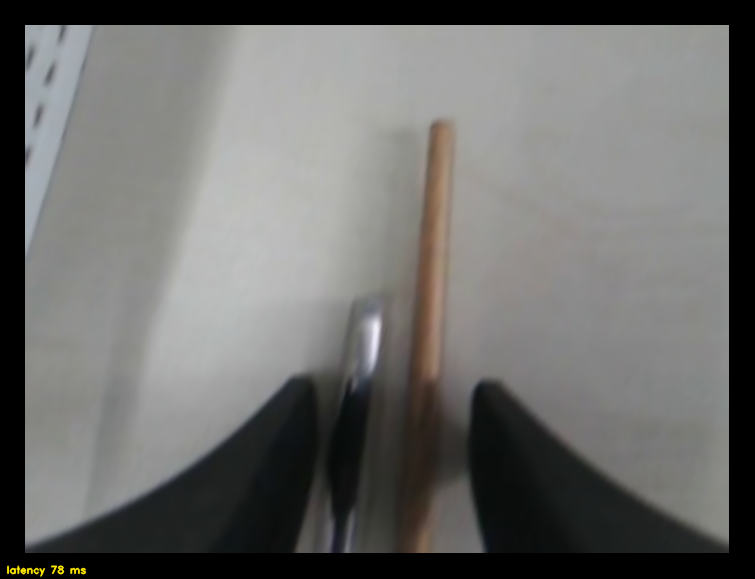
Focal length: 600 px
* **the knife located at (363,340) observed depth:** 125 mm
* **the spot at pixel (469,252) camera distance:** 126 mm
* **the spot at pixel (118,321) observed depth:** 127 mm
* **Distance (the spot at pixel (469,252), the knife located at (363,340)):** 29 mm
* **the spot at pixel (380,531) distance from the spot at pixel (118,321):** 70 mm
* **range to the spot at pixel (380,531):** 124 mm
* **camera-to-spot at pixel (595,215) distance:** 125 mm
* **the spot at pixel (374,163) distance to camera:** 126 mm
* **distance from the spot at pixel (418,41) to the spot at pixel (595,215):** 53 mm
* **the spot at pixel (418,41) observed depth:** 127 mm
